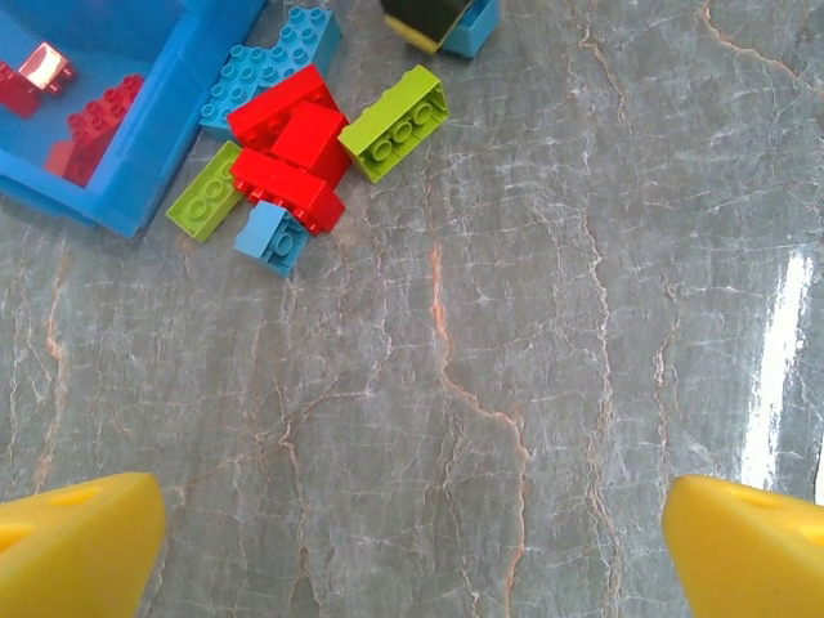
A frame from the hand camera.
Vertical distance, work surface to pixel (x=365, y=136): 3.0 cm.
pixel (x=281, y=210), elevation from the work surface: 3.2 cm.
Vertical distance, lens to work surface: 25.8 cm.
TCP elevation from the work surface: 16.2 cm.
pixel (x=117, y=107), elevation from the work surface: 2.4 cm.
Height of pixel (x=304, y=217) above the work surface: 2.3 cm.
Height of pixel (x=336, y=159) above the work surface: 1.6 cm.
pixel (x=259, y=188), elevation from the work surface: 2.9 cm.
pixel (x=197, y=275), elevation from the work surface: 0.0 cm.
